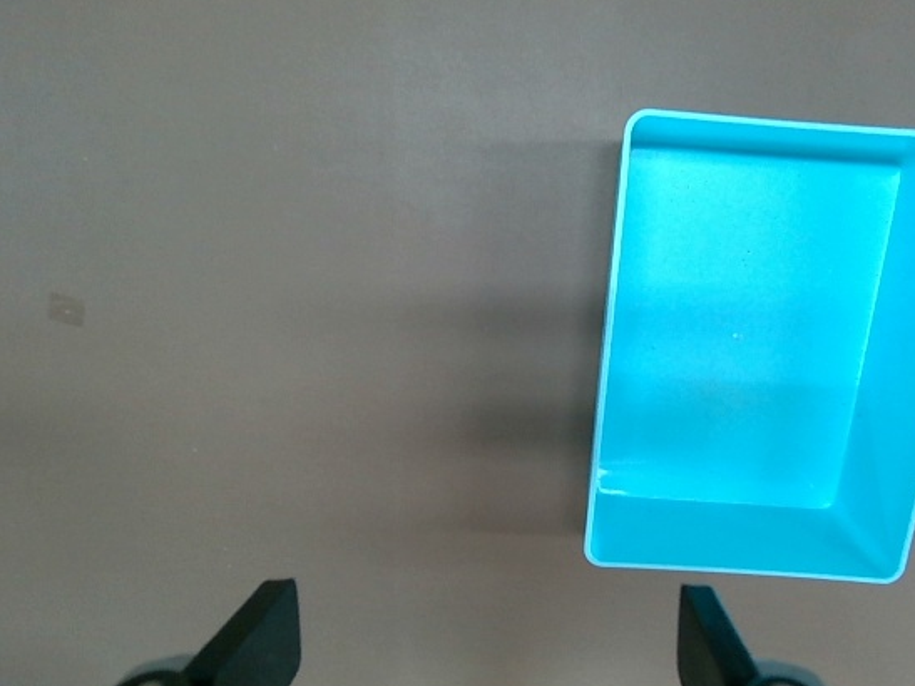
Query: what move, relative to the hand itself, reaches the blue box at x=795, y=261
A. right by 22.4 centimeters; up by 10.2 centimeters; forward by 37.4 centimeters B. left by 22.4 centimeters; down by 10.2 centimeters; forward by 37.4 centimeters C. right by 22.4 centimeters; down by 10.2 centimeters; forward by 37.4 centimeters D. left by 22.4 centimeters; up by 10.2 centimeters; forward by 37.4 centimeters
Result: A
